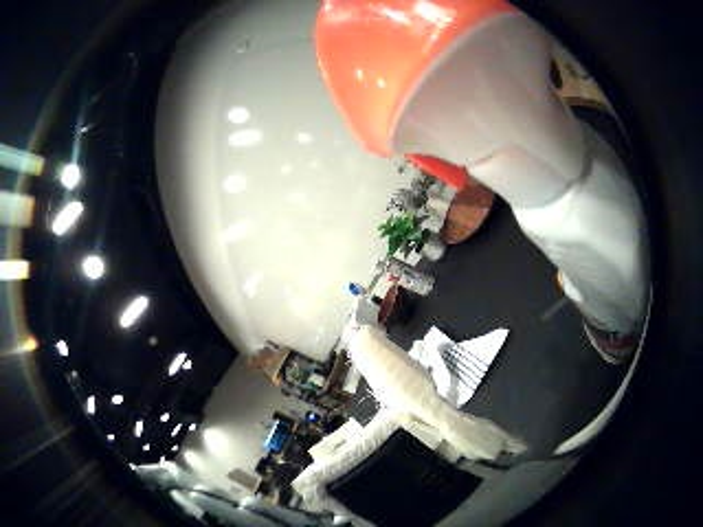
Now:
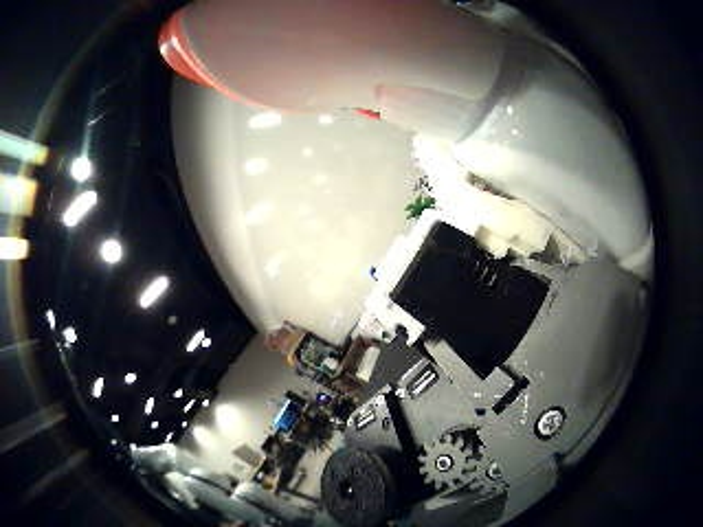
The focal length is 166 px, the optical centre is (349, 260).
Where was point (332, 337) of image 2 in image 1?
[316, 353]
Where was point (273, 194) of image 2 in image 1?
[252, 212]
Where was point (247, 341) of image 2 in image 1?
[229, 363]
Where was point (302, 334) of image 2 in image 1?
[285, 353]
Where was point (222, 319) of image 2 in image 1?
[203, 340]
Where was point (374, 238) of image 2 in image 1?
[351, 253]
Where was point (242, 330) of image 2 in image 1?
[224, 351]
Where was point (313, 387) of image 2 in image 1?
[300, 406]
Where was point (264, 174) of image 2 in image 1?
[244, 193]
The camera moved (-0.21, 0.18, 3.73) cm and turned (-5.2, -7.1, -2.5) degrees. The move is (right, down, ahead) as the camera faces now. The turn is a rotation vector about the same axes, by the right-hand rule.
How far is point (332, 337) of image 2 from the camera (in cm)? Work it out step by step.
Match in image 1: (316, 353)
Lens distortion: too large to triangulate
Depth by eye ~ 208.0 cm
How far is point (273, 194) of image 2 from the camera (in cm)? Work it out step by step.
Match in image 1: (252, 212)
Lens distortion: too large to triangulate
Depth by eye ~ 102.1 cm
